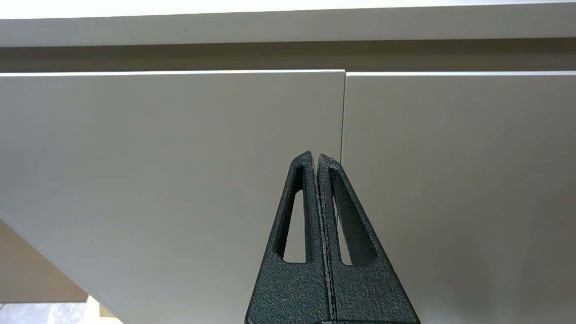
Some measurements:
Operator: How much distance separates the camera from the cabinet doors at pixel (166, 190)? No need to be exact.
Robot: ~0.40 m
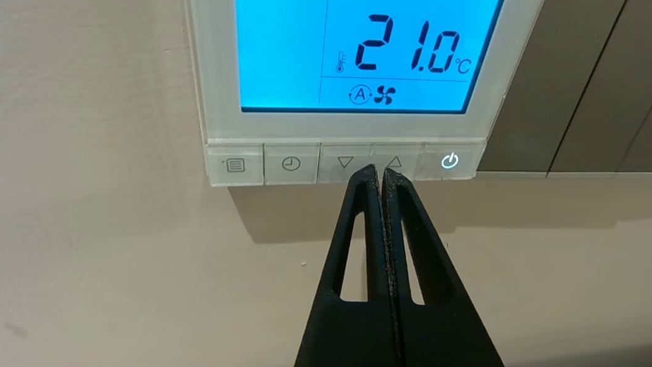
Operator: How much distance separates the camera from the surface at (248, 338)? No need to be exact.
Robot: ~0.20 m
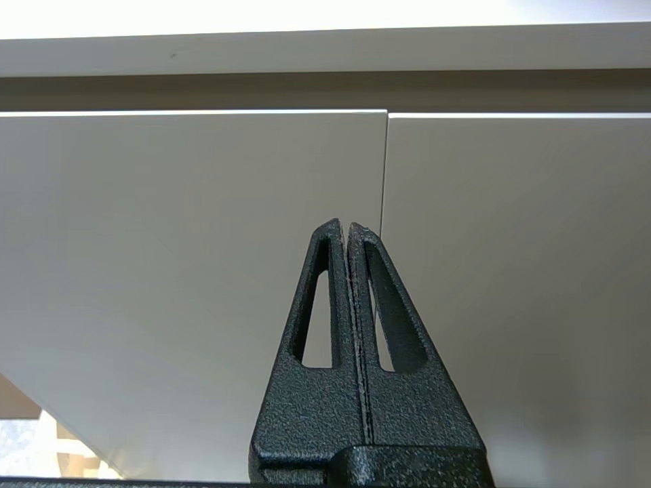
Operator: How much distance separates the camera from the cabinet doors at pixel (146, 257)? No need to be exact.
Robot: ~0.38 m
